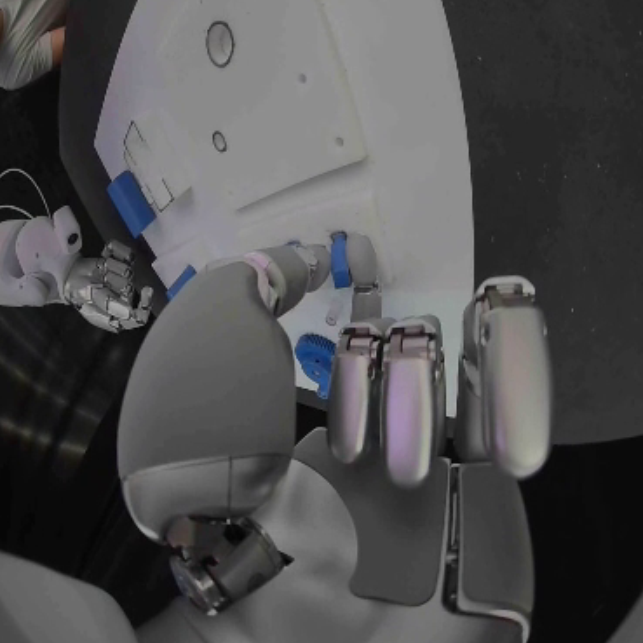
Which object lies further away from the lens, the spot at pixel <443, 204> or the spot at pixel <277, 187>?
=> The spot at pixel <277, 187>, by depth.
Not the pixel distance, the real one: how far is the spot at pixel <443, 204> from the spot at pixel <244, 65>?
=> Close to 4.8 inches.
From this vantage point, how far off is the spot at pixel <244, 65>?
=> Approximately 3.6 inches.
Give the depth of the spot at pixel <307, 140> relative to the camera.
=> Maybe 4.3 inches.
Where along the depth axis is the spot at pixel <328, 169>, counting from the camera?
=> Estimated at 4.5 inches.
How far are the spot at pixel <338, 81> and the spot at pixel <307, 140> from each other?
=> My estimate is 1.2 inches.
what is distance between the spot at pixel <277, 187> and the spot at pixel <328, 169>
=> My estimate is 1.4 inches.
